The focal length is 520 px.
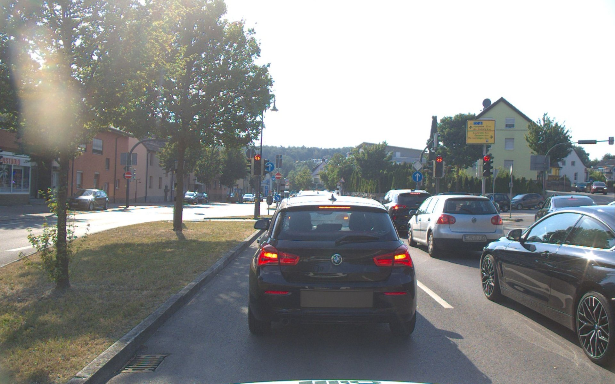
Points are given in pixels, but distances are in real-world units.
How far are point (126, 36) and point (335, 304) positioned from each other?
3776 mm

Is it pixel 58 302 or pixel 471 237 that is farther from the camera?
pixel 471 237

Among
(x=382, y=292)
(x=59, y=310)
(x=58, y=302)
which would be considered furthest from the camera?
(x=58, y=302)

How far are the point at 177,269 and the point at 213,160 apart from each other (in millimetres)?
69154

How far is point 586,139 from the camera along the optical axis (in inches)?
2045

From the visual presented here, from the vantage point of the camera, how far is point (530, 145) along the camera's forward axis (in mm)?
59077

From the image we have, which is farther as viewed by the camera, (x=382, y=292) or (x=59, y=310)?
(x=59, y=310)

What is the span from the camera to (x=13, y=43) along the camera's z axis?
633 cm

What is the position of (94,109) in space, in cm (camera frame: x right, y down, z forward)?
(-297, -103, 705)

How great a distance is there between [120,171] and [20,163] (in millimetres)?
18521

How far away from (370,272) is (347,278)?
0.74 feet

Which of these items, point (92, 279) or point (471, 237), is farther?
point (471, 237)

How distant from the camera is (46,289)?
280 inches

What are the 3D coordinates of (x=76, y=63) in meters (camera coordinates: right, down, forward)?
(-2.76, -1.39, 6.03)

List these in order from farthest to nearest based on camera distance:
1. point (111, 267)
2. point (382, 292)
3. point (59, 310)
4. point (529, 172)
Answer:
point (529, 172) > point (111, 267) > point (59, 310) > point (382, 292)

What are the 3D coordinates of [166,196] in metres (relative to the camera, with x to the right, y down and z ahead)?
(-19.40, 0.96, 68.86)

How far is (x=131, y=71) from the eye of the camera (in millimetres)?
6156

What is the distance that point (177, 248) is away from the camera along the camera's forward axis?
12.5 m

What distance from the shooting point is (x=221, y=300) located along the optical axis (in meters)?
7.25

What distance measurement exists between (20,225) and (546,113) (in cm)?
5499

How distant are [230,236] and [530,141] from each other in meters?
52.1

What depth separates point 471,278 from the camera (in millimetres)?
9261

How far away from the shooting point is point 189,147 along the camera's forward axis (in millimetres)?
15673
